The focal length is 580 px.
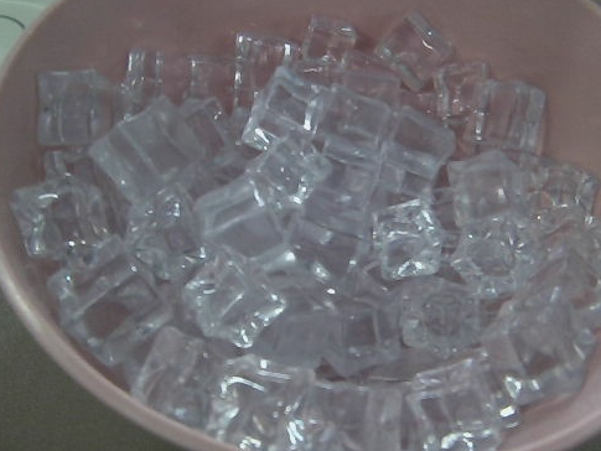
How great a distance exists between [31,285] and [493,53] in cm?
18.4

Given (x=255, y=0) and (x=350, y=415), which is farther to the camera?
(x=255, y=0)

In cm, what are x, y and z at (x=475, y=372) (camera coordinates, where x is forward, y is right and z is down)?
(15.6, 4.7, 4.0)

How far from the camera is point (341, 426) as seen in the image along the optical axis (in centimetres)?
13.6

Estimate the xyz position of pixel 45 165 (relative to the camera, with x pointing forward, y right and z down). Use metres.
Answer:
(0.170, -0.075, -0.018)

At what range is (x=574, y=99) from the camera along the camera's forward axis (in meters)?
0.206

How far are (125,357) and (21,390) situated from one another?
0.310 feet

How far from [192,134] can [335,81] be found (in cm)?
6.6

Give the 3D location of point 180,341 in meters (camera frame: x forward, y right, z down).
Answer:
(0.146, -0.030, 0.029)

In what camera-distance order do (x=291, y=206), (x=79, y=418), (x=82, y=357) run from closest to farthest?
(x=82, y=357) → (x=291, y=206) → (x=79, y=418)

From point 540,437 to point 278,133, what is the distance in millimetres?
125

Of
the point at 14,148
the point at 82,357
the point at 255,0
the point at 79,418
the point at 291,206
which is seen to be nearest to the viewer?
the point at 82,357

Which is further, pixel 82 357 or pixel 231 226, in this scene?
pixel 231 226

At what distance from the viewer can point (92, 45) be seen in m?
0.193

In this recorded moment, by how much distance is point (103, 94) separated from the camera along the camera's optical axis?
0.615 ft

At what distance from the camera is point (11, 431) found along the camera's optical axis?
0.655 ft

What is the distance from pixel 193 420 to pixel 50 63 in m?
0.119

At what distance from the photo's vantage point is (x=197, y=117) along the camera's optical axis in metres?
0.195

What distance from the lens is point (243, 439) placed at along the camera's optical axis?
12.8 centimetres

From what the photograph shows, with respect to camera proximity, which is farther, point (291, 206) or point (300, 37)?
point (300, 37)

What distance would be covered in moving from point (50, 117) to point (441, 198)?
5.10 inches

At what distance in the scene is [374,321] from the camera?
0.174m

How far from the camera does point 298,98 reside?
0.208m
